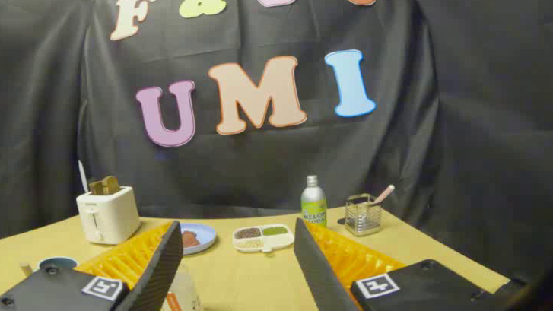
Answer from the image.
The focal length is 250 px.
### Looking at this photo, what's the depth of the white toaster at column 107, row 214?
53.1 centimeters

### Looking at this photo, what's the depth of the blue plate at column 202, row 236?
61.5 centimeters

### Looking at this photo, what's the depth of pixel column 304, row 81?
93.9 centimeters

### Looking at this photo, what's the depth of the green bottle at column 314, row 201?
56.7 centimeters

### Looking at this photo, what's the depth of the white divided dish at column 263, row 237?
60.7 centimeters

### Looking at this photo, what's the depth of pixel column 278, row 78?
93.5 centimeters

